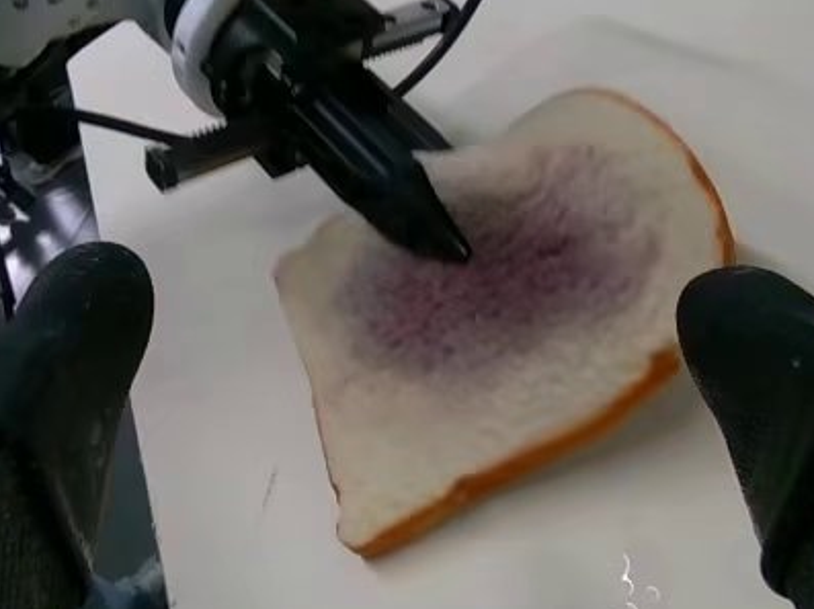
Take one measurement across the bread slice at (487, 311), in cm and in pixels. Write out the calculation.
True span ~ 14.2 cm
Endpoints: (316, 405), (712, 188)
Apparent span = sqrt((712 - 316)**2 + (405 - 188)**2) = 452 px
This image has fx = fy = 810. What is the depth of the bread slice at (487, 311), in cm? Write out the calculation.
Depth = focal length * true span / apparent span = 810 * 14.2 / 452 = 25.4 cm
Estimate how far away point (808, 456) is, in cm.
7.2
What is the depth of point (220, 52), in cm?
26.7
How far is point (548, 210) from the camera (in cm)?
26.0
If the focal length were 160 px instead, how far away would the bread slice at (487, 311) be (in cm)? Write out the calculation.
Depth = focal length * true span / apparent span = 160 * 14.2 / 452 = 5.0 cm
